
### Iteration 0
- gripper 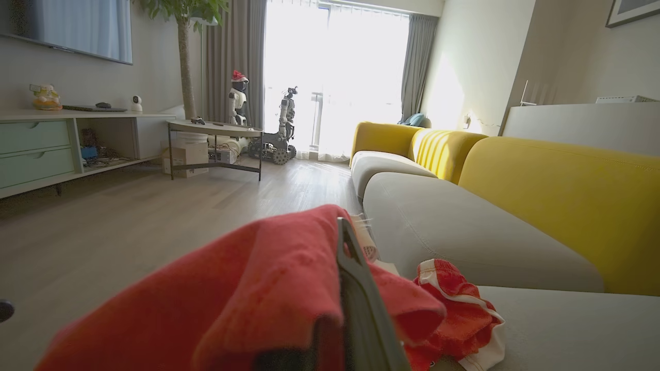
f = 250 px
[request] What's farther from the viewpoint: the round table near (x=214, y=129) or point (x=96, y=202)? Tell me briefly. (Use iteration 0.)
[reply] The round table near (x=214, y=129) is further away.
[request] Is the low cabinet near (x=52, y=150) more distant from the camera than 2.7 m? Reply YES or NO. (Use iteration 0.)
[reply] NO

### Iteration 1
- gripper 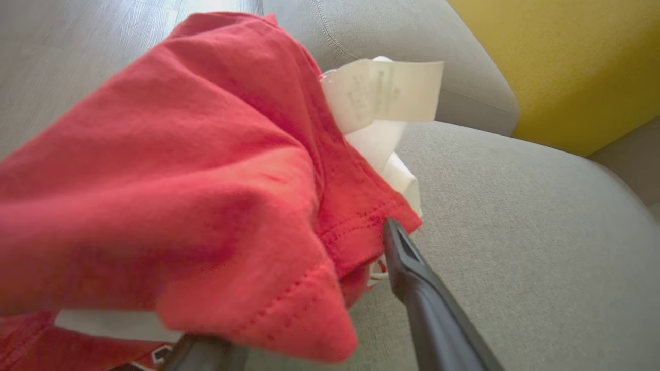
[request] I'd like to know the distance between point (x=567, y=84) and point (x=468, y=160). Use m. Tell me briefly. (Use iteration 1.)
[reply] roughly 0.49 m
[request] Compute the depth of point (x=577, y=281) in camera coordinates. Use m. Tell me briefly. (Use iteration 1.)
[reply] Somewhere near 0.30 m.
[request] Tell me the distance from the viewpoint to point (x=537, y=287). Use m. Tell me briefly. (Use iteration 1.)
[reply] The camera is 0.26 m from point (x=537, y=287).
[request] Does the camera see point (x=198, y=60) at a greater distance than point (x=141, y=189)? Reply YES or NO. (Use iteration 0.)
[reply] YES
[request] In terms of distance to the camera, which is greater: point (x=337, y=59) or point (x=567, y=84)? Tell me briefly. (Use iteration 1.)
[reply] Point (x=567, y=84).
